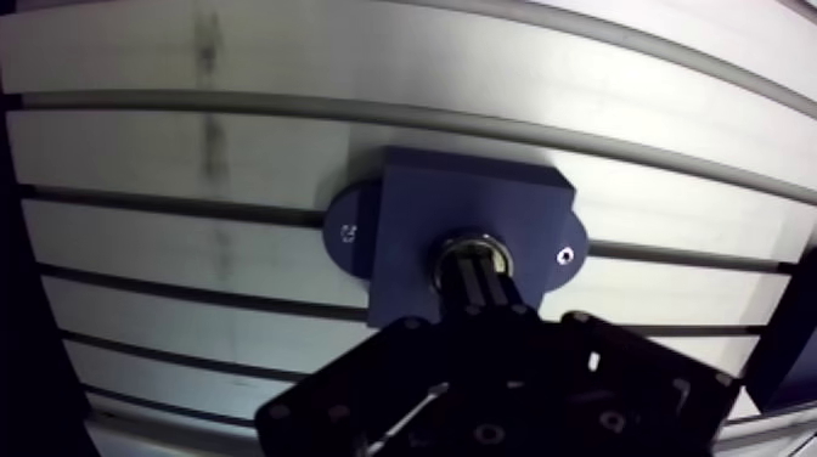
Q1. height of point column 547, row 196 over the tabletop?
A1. It's 2.3 cm up.

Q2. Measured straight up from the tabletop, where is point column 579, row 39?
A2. Its height is 0.0 cm.

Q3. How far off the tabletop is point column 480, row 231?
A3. It's 2.5 cm up.

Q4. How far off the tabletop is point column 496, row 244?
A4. It's 2.8 cm up.

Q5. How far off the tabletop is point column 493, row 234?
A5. Its height is 2.5 cm.

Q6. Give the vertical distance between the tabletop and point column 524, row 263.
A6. It's 2.5 cm up.

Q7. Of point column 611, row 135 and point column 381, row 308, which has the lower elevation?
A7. It's point column 611, row 135.

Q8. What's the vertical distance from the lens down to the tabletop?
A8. The camera is at 18.2 cm.

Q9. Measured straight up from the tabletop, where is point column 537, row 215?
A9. It's 2.4 cm up.

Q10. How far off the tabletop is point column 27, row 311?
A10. Its height is 1.7 cm.

